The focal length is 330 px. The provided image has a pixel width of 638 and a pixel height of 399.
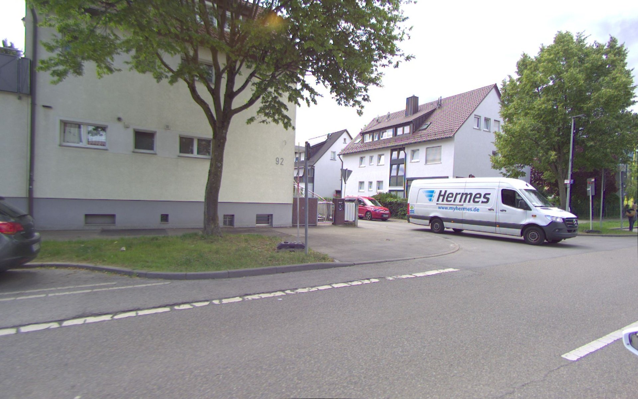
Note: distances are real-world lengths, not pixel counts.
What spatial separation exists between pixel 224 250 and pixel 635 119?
21.7 metres

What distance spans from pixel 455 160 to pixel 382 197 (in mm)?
6704

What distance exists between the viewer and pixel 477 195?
14.2m

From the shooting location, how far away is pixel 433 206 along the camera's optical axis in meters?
16.1

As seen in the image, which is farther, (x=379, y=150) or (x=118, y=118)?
(x=379, y=150)

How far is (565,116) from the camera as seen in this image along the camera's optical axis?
17612mm

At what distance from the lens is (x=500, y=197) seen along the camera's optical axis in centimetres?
1383

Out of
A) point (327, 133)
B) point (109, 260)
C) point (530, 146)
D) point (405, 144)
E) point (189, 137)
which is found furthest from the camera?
point (327, 133)

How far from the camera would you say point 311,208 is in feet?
51.0

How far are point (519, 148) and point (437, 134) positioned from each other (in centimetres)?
857

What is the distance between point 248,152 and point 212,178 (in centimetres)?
437

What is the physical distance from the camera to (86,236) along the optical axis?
8.59m

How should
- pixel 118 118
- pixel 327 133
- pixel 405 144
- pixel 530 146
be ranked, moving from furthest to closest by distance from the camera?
1. pixel 327 133
2. pixel 405 144
3. pixel 530 146
4. pixel 118 118

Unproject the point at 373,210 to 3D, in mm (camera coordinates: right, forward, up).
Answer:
(3840, 24252, -586)

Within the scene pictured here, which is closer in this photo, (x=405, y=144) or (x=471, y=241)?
(x=471, y=241)

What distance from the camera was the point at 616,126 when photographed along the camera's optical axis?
17.8m

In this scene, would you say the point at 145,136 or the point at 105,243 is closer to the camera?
the point at 105,243

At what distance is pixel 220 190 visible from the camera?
1321cm

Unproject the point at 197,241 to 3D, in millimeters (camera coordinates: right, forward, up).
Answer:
(-3295, 8731, -1027)

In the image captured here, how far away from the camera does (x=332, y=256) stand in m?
8.06

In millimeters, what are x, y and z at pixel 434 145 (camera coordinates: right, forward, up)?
(9940, 28827, 4770)

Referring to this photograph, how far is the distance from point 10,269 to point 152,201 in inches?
230

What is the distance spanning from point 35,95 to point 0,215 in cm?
703
